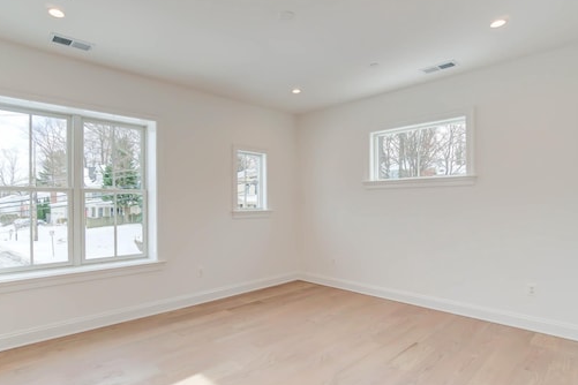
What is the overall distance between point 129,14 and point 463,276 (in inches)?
163

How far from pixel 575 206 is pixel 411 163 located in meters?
1.70

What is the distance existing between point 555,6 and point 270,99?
10.1ft

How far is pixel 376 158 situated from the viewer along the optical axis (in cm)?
485

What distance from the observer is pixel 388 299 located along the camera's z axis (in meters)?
4.48

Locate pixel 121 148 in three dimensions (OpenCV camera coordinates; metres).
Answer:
(-1.93, -0.51, 3.83)

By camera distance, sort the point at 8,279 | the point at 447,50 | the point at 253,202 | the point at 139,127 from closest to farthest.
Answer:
the point at 8,279
the point at 447,50
the point at 139,127
the point at 253,202

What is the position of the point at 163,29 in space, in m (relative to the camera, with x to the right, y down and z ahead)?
(-1.05, -1.34, 2.83)

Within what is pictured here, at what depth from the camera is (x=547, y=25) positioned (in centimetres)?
300

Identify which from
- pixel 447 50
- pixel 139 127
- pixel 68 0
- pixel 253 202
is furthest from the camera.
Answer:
pixel 253 202

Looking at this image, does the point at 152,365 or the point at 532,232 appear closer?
the point at 152,365

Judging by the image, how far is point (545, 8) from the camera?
2738 millimetres

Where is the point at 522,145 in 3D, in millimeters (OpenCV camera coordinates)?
(2332, -459, 3599)

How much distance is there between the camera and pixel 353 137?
499 centimetres

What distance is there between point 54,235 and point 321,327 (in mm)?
2868

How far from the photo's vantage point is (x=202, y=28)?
2.84 meters

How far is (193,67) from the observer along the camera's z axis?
142 inches

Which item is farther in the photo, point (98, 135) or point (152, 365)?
point (98, 135)

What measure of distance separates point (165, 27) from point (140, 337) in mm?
2779

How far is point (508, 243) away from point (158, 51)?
3.99 meters

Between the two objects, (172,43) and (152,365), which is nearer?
(152,365)

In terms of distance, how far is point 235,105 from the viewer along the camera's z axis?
481 centimetres

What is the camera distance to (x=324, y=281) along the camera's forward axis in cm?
525
